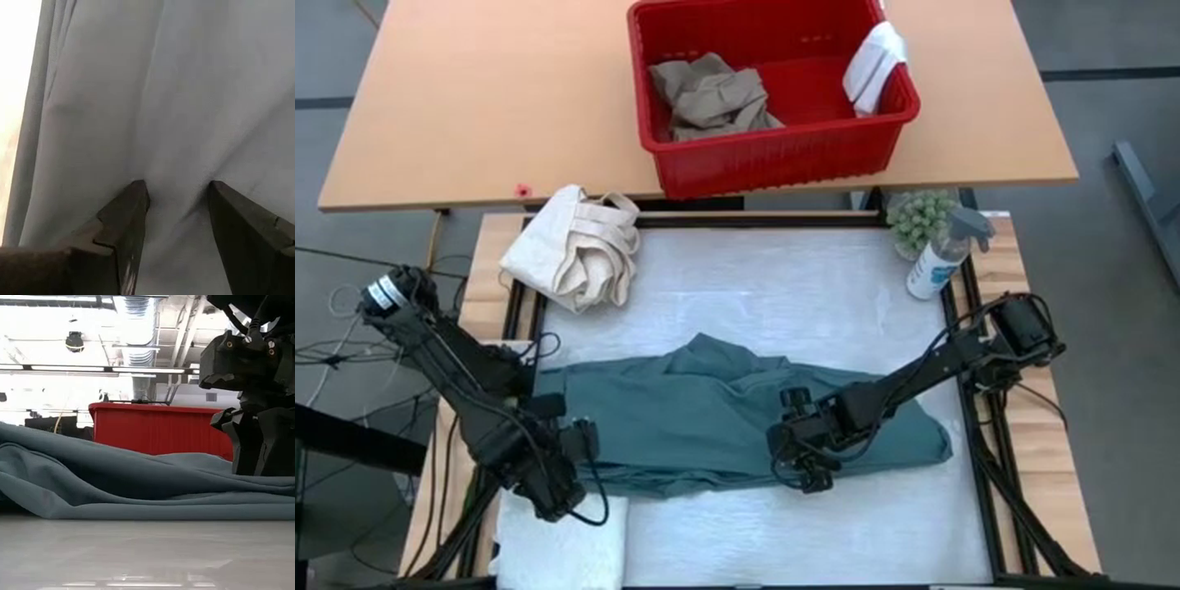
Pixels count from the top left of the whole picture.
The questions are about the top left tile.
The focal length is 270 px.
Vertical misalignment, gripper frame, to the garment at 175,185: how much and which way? up: 0.4 centimeters
